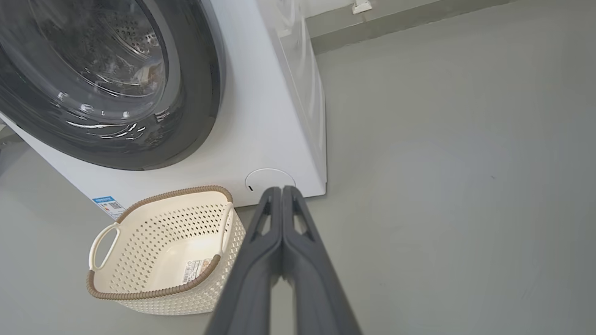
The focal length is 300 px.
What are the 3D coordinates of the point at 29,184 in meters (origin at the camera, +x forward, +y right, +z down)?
(1.157, -1.135, 0.078)

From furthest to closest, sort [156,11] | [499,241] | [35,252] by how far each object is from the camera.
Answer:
[35,252] → [499,241] → [156,11]

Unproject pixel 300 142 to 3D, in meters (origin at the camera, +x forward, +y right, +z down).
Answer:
(0.525, 0.001, -0.045)

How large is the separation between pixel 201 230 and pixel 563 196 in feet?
2.167

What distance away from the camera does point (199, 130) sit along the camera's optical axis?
0.465 m

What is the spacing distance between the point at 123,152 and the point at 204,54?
0.895 ft

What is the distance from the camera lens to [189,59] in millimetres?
384

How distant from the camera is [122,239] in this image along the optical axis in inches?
23.26

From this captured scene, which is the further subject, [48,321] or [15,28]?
[48,321]

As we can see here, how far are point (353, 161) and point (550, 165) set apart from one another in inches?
13.60

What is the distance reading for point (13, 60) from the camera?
1.428 ft

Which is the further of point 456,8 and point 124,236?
point 456,8

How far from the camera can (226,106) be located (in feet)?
1.566

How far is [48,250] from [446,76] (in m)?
1.215

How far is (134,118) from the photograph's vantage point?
51.0 centimetres

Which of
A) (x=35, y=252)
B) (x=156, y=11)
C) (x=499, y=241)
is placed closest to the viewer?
(x=156, y=11)

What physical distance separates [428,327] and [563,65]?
2.266ft

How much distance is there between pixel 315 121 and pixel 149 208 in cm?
39.7

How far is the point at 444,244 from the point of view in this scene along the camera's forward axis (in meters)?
0.511

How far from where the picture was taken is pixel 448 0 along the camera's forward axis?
102.2 cm

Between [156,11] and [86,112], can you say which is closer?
[156,11]

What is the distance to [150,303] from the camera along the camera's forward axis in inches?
18.12

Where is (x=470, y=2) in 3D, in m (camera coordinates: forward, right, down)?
(1.024, 0.584, -0.562)
